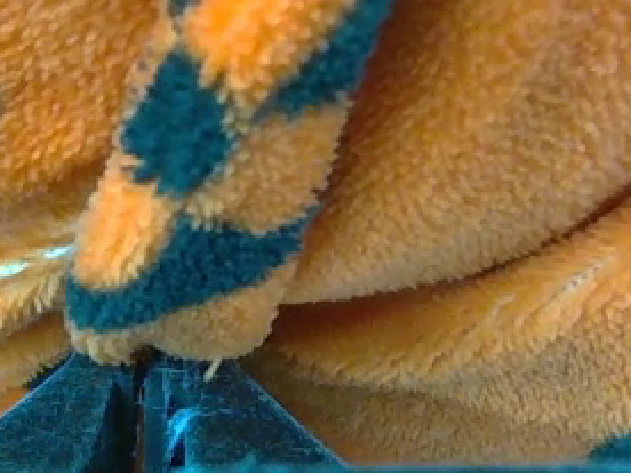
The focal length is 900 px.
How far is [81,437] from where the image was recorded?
0.085 m

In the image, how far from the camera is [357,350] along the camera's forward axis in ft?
0.423

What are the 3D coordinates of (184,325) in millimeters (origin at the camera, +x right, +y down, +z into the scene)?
(-15, 10, 102)

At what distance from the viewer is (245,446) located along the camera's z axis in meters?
0.084

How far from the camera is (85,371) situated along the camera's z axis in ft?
0.341

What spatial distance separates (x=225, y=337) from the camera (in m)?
0.106

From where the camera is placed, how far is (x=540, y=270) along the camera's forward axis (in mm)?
121

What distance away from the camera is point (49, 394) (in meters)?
0.096

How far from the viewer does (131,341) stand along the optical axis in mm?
103

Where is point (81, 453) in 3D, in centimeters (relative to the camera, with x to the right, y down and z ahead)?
(-2.1, 2.0, 8.1)

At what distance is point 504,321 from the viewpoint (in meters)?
0.124

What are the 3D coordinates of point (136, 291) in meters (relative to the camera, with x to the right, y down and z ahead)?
(-0.020, 0.006, 0.098)
